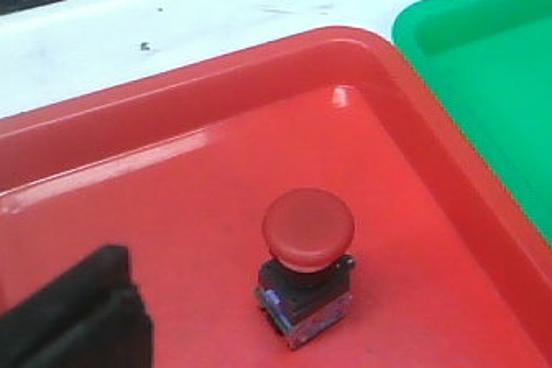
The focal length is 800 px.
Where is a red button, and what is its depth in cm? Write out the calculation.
Pixel: (306, 225)
Edge pixels: (263, 230), (354, 230)
Apparent size = 354 − 263 = 91 px
Actual size ≈ 3.7 cm
Depth = focal length × actual size ÷ apparent size = 800 × 3.7 ÷ 91 = 32.5 cm
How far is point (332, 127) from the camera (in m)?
0.469
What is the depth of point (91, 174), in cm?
43.1
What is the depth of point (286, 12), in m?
0.537
